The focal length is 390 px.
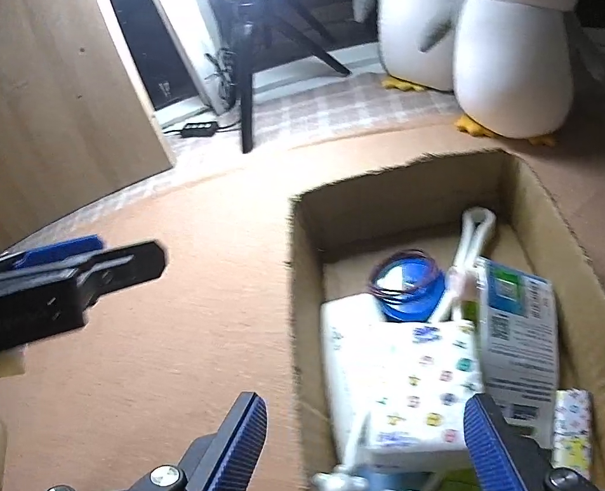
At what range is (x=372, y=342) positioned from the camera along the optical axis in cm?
18.9

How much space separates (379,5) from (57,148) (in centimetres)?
47.5

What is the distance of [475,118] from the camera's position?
0.35m

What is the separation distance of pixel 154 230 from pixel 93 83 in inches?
8.76

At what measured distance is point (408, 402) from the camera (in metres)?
0.16

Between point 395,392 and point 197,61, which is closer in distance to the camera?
point 395,392

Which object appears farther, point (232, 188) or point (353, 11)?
point (353, 11)

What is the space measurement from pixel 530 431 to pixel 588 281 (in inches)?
3.64

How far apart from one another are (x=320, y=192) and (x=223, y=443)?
216mm

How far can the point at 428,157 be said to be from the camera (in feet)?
0.86

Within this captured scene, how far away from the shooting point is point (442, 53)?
0.38 m

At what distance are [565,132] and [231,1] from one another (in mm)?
405

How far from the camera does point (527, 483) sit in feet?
0.20

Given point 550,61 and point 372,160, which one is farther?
point 372,160

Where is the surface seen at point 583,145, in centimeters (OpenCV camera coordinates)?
(27.8, -11.4, 31.4)

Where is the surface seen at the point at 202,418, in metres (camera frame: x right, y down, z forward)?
(-0.078, 0.126, 0.265)

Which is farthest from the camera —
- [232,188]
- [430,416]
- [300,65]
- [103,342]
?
[300,65]

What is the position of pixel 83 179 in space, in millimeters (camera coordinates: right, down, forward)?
(-331, -108, 517)

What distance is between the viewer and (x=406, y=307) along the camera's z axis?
24.2cm

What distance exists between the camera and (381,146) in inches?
15.48

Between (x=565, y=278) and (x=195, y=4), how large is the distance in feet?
1.75

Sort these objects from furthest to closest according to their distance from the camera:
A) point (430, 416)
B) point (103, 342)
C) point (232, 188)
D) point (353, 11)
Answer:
point (353, 11) > point (232, 188) > point (103, 342) > point (430, 416)

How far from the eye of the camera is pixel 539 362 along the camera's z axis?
0.610ft
